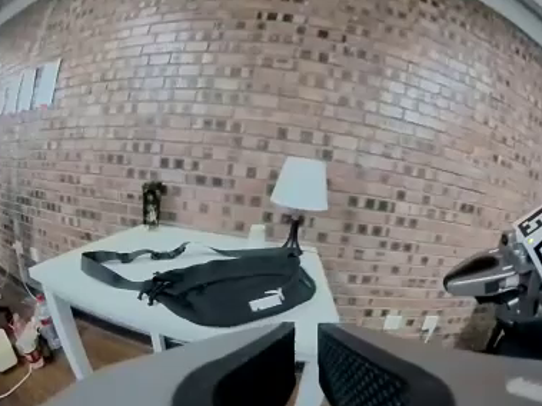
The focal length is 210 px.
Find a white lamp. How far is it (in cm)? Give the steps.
Location: (299, 183)
Edge pixels: (275, 203), (326, 203)
Apparent span = 326 - 275 = 51 px
True span ≈ 17.8 cm
Distance = focal length * true span / apparent span = 210 * 17.8 / 51 = 73.3 cm
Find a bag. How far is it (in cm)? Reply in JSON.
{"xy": [229, 286], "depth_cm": 44.3}
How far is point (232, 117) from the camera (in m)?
0.828
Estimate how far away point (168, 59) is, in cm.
75.1
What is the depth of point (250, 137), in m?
0.850
